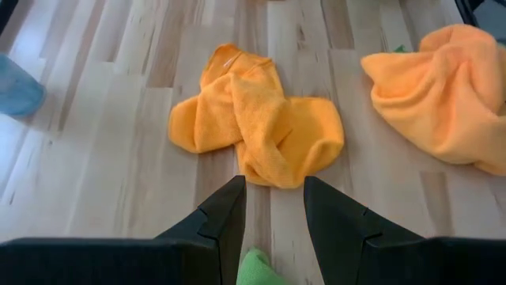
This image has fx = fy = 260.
### How far should you strafe to line up with the orange cloth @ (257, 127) in cm? Use a full sentence.
The sideways correction needed to align the end effector with the orange cloth is 0.8 centimeters left.

### How far in the gripper's pointing direction does the orange cloth lie beyond the fingertips in cm? Use a full sentence.
Counting only the direction the gripper points, the orange cloth is ahead of the jaw tips by 17.0 centimeters.

